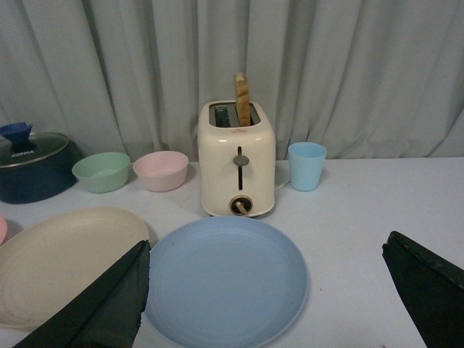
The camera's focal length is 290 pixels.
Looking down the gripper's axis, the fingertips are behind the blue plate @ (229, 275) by 0.210 meters.
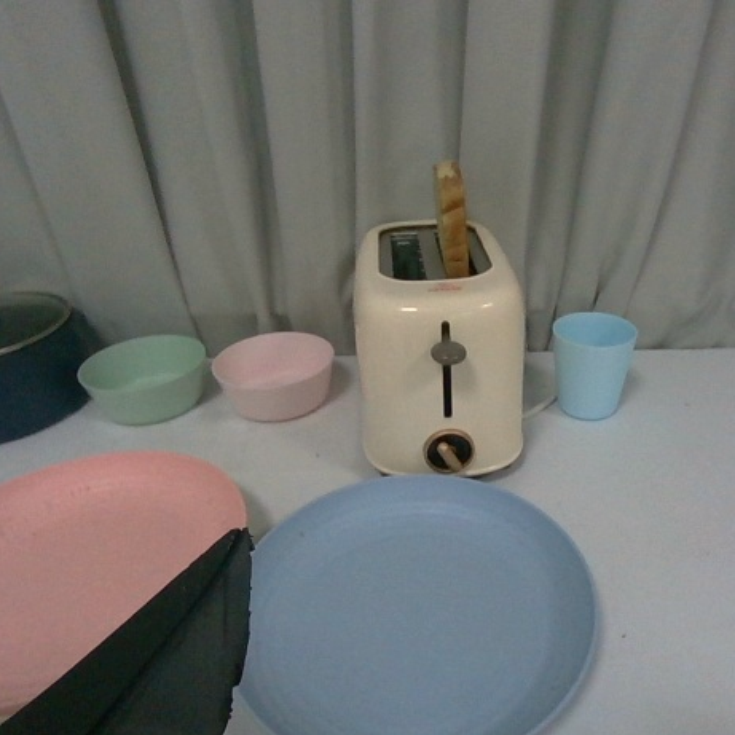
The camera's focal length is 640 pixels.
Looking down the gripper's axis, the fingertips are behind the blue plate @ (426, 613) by 0.205 meters.
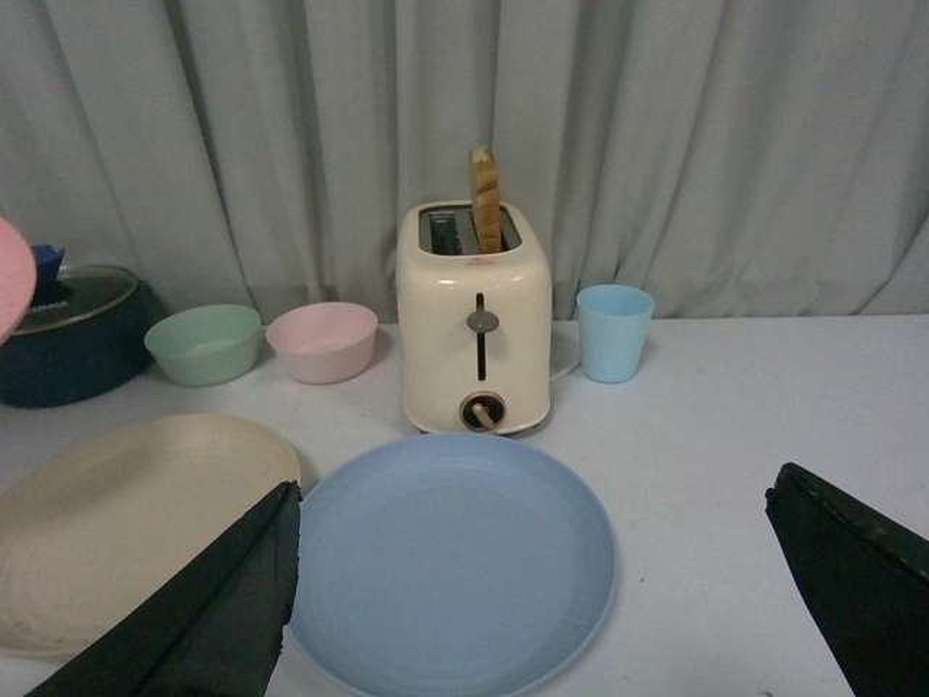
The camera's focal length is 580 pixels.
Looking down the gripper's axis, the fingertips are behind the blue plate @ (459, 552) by 0.209 meters.
